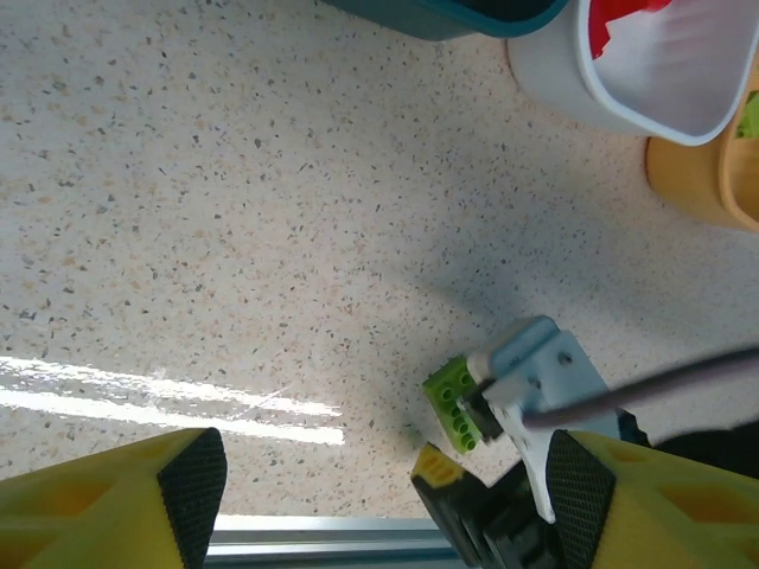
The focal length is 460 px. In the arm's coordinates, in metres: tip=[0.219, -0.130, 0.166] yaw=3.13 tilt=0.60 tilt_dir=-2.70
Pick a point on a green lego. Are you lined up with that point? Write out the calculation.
Green lego: at (446, 385)
Where the gripper would land, going straight down: (220, 293)
Gap right in the image: about 0.131 m
Gap up in the image: about -0.073 m
Image right, in the arm's axes = (cos(yaw), sin(yaw)) = (cos(3.13), sin(3.13)) = (-1.000, 0.012)
Image up, in the arm's axes = (-sin(yaw), cos(yaw)) = (-0.012, -1.000)
Move = gap right * image right + gap up * image up = 0.131 * (-1.000, 0.012) + (-0.073) * (-0.012, -1.000) = (-0.130, 0.075) m
Goal = tip + move = (0.219, -0.130) + (-0.130, 0.075) = (0.089, -0.055) m
Distance to move = sqrt((-0.130)^2 + 0.075^2) = 0.150 m
Lined up (within 0.02 m)? 0.150 >= 0.02, so no
